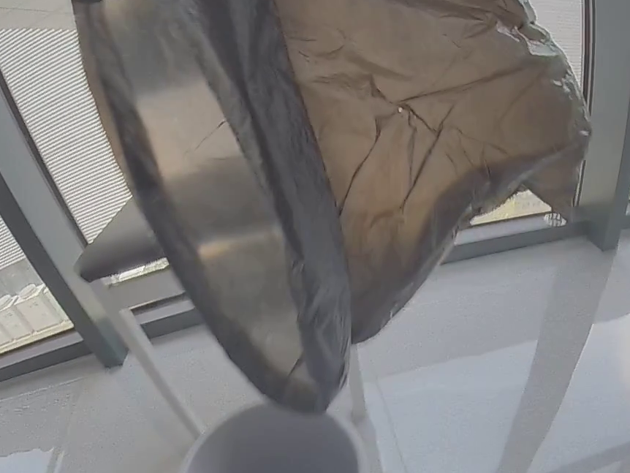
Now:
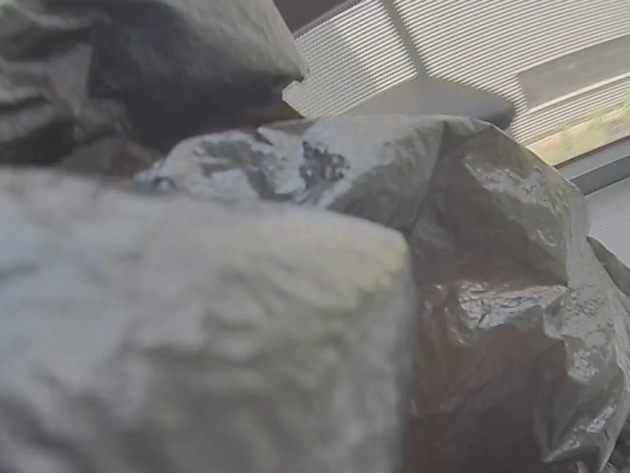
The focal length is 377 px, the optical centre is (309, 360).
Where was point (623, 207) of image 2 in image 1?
[466, 284]
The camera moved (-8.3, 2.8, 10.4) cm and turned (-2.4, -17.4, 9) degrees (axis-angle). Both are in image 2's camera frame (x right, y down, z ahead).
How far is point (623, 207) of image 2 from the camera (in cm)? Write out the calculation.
Same point in image 1: (466, 284)
Lens distortion: too large to triangulate
Depth by eye ≈ 67.7 cm
